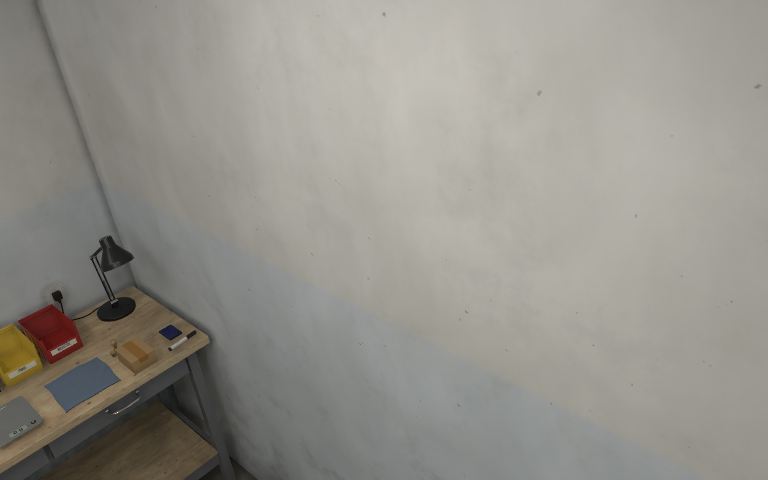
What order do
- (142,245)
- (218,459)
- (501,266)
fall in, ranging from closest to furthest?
(501,266), (142,245), (218,459)

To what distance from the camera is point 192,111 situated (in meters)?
2.04

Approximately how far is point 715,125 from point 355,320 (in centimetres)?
117.9

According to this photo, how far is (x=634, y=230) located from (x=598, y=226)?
68 mm

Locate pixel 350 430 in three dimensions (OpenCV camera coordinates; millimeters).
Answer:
(-115, 656, 2257)

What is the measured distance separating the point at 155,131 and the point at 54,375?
1.11 metres

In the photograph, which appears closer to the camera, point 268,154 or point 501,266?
point 501,266

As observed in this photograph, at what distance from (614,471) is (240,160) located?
1.31 metres

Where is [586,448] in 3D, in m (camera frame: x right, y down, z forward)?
(0.455, 0.468, 1.471)

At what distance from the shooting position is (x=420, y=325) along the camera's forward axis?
5.588 ft

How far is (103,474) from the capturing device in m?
3.01

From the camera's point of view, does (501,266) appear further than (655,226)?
Yes

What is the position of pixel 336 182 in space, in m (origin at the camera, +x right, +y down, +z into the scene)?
(-0.122, -0.148, 1.683)

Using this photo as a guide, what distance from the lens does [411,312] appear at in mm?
1705

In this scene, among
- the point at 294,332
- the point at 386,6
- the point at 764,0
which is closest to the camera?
the point at 764,0

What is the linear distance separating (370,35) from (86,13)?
4.509 ft

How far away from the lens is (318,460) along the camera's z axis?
2.57m

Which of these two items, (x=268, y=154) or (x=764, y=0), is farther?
(x=268, y=154)

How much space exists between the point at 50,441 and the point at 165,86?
4.395 feet

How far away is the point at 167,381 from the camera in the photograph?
8.952ft

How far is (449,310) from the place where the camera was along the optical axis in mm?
1593

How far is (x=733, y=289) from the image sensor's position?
3.486 feet

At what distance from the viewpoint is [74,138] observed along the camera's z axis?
2.76 metres
